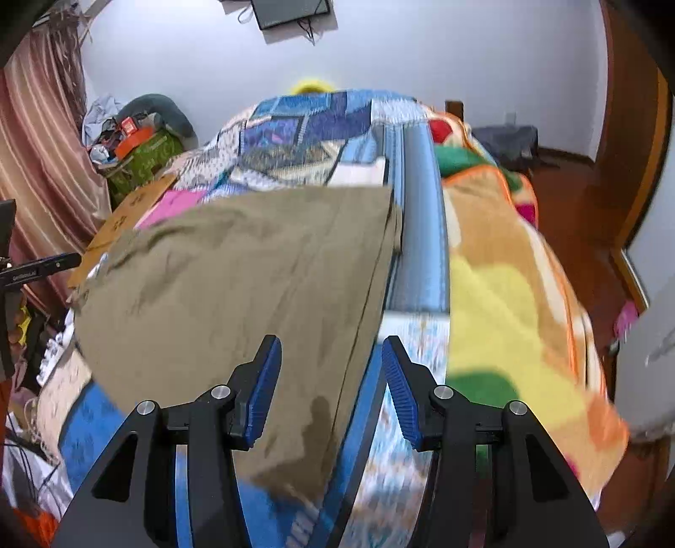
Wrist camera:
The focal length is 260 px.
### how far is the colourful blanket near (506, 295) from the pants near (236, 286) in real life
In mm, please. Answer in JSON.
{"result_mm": 259}

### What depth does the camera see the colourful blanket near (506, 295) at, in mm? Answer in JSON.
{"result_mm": 216}

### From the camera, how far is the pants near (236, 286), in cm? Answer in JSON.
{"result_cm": 22.3}

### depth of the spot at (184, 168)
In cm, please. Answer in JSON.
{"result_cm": 91.2}

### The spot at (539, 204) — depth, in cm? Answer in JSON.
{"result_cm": 99.4}

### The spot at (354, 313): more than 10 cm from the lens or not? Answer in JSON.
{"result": true}

